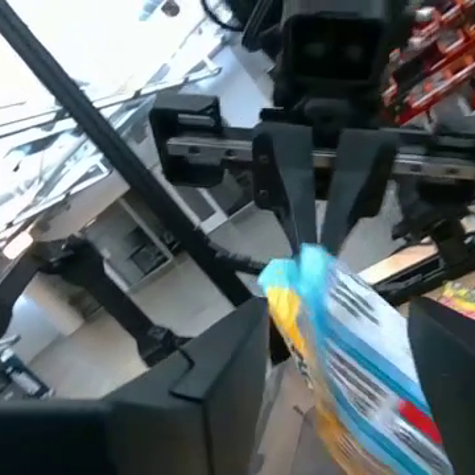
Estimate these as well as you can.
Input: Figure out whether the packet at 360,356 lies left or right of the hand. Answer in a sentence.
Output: Aligning the TCP with the packet at 360,356 requires a shift to the right.
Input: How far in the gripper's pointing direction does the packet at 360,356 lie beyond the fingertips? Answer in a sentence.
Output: The packet at 360,356 lies ahead of the gripper tips, along the gripper axis, by 1 in.
